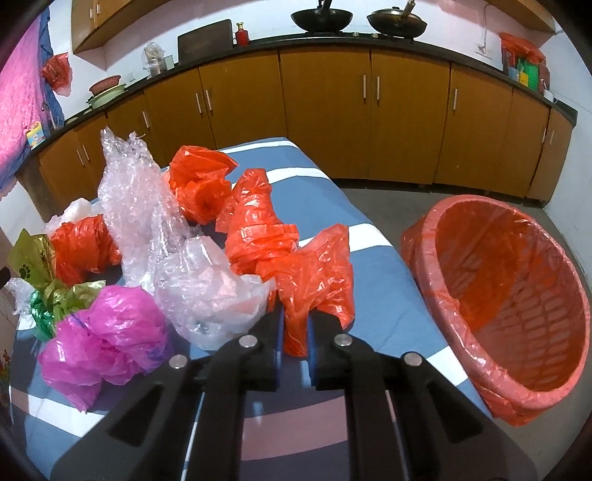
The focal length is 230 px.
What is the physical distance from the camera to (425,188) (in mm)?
1110

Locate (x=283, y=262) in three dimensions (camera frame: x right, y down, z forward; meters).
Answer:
(-0.006, 0.011, 0.118)

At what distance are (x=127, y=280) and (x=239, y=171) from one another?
0.22 metres

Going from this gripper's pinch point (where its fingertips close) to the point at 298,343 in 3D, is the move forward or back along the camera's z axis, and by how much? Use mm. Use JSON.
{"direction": "back", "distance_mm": 19}

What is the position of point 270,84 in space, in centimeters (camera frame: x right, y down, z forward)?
(-10.5, -68.0, 80.9)

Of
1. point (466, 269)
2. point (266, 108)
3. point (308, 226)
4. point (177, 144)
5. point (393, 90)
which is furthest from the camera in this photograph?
point (177, 144)

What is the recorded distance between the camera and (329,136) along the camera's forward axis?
3.144 feet

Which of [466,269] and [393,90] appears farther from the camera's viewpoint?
[393,90]

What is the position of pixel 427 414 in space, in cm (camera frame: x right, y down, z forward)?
(3.6, 4.7, 4.0)

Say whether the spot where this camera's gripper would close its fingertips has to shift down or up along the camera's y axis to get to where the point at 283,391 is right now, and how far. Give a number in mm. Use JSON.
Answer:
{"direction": "down", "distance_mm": 51}

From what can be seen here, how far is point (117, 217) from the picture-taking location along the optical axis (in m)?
0.13

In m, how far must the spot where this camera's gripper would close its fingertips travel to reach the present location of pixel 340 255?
0.04

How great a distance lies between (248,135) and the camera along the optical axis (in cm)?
99.7

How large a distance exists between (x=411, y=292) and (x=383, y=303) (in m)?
0.03

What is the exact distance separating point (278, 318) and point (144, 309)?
74 mm

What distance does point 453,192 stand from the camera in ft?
3.48

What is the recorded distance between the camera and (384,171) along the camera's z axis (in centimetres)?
104.2

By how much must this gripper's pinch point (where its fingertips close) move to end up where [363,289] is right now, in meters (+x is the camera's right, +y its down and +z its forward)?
(0.049, -0.001, 0.031)

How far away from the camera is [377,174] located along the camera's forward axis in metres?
1.06

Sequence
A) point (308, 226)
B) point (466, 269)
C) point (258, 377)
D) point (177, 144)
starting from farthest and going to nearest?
point (177, 144), point (466, 269), point (308, 226), point (258, 377)

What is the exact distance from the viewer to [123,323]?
8.8 centimetres

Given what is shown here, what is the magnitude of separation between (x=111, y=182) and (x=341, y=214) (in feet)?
0.69

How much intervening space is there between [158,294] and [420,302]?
16.9 centimetres

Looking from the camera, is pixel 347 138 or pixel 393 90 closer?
pixel 393 90

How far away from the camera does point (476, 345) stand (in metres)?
0.10

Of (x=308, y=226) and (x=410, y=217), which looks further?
(x=410, y=217)

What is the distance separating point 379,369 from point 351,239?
5.62 inches
